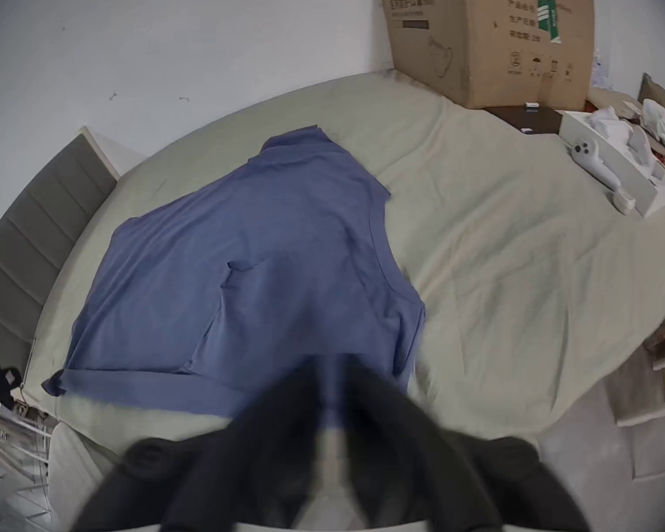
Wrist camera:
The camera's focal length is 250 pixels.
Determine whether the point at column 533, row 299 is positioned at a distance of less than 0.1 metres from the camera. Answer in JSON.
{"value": false}
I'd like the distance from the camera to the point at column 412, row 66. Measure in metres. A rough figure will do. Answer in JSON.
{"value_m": 0.68}
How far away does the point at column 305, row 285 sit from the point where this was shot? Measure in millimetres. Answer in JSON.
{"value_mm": 285}
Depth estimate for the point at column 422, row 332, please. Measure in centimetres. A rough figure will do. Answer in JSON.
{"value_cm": 22}
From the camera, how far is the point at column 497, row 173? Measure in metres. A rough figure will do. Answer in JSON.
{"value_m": 0.32}
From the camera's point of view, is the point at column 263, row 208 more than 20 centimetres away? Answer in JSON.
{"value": true}
